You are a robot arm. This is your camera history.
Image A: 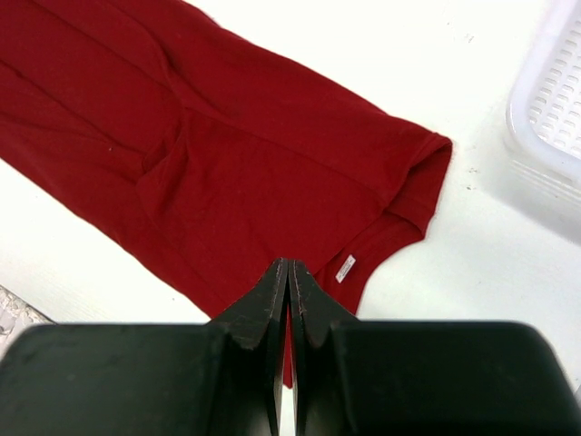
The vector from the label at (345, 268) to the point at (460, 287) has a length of 111 mm.
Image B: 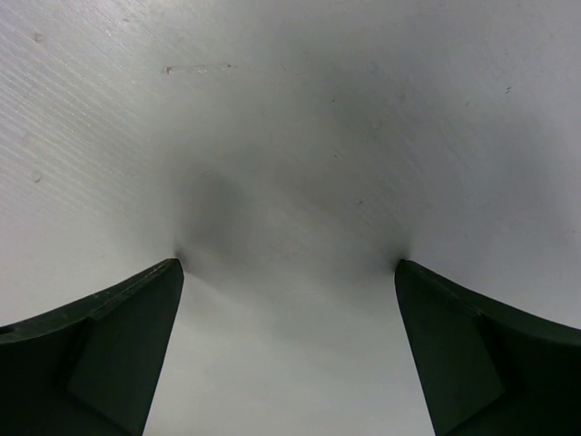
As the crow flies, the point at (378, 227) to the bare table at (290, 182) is 38 mm.
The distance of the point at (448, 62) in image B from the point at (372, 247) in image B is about 71 mm.
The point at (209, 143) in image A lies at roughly 354 mm from the camera.
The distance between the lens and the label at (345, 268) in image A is 331 mm.
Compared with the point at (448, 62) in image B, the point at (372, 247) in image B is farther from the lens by 45 mm.
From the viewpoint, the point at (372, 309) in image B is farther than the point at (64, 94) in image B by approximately 59 mm.
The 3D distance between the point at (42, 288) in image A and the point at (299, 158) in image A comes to 312 mm.
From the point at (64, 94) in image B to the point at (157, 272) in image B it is 63 mm.
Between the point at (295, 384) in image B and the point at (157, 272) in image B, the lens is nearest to the point at (157, 272) in image B.
